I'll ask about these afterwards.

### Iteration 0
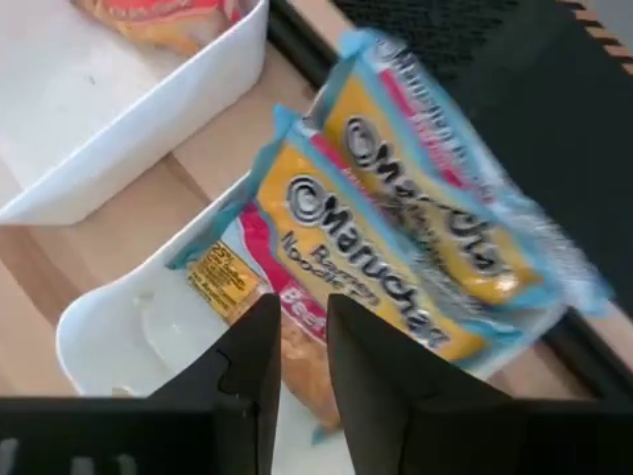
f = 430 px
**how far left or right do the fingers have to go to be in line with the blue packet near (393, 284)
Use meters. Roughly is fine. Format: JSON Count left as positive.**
{"left_m": -0.04}


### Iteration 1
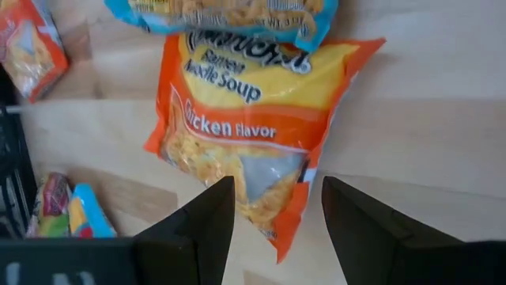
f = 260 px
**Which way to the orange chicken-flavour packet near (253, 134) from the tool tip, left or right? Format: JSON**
{"value": "left"}

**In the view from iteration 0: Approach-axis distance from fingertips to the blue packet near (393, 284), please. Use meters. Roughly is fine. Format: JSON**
{"value_m": 0.07}

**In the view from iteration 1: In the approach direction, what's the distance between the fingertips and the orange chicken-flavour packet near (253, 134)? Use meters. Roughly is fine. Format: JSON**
{"value_m": 0.03}

